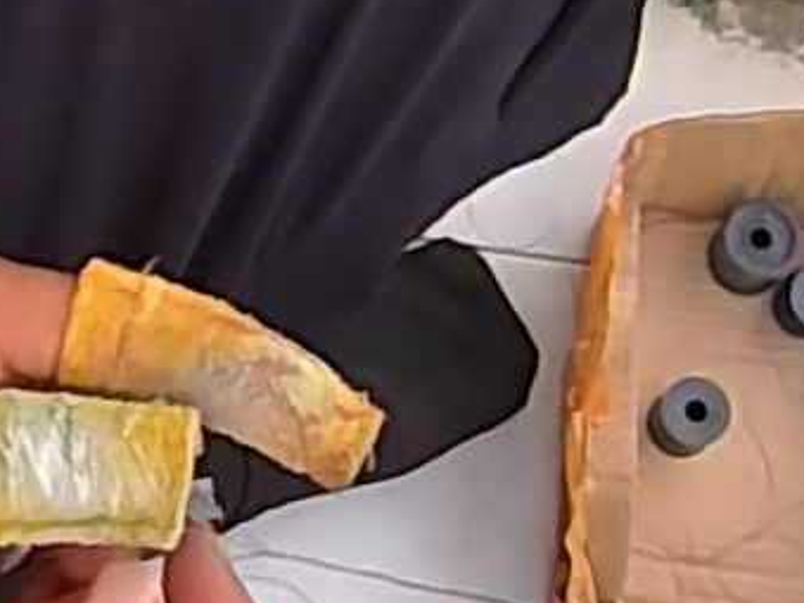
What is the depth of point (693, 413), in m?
0.720
